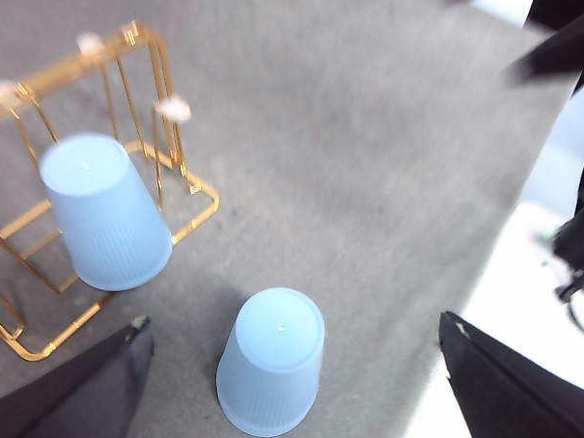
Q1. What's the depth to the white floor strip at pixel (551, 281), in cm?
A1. The white floor strip at pixel (551, 281) sits about 47.0 centimeters away.

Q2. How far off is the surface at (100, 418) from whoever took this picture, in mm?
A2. It's about 96 millimeters away.

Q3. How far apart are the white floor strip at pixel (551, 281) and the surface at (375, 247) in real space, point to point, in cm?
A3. Around 19.3 centimeters.

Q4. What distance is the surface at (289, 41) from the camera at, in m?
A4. 0.666 meters, roughly.

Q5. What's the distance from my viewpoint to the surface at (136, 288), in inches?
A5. 16.3 inches or so.

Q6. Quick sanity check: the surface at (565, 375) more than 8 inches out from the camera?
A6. Yes

